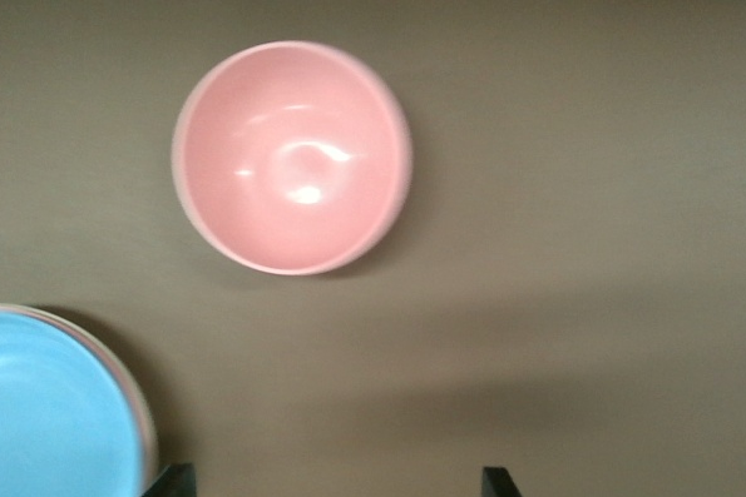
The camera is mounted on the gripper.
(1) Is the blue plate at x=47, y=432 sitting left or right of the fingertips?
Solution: Left
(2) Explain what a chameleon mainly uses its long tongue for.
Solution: A chameleon mainly uses its long, sticky tongue to catch insects.
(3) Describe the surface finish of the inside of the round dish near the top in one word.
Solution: Glossy
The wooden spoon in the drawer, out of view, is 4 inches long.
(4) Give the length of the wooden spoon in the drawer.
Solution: 4 inches
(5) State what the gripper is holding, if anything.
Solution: Nothing
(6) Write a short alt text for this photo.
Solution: A pink bowl and part of a round blue dish sit on a plain grey-brown surface, with dark gripper tips at the bottom edge.
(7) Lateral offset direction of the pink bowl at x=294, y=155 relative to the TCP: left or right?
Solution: Left
